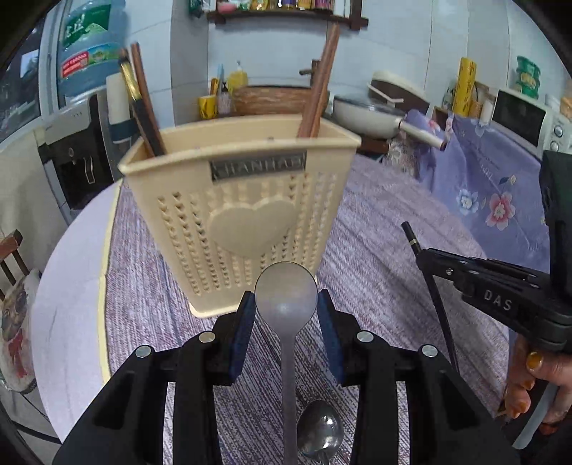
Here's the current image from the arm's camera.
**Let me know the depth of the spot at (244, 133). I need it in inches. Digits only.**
6.1

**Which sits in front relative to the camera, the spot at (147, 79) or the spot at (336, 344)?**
spot at (336, 344)

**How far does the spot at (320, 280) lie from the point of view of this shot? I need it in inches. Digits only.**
9.2

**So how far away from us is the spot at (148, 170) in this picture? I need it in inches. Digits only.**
3.4

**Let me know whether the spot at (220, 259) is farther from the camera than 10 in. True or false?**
false

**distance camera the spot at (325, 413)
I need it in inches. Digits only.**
4.5

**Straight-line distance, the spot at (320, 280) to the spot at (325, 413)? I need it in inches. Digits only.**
5.6

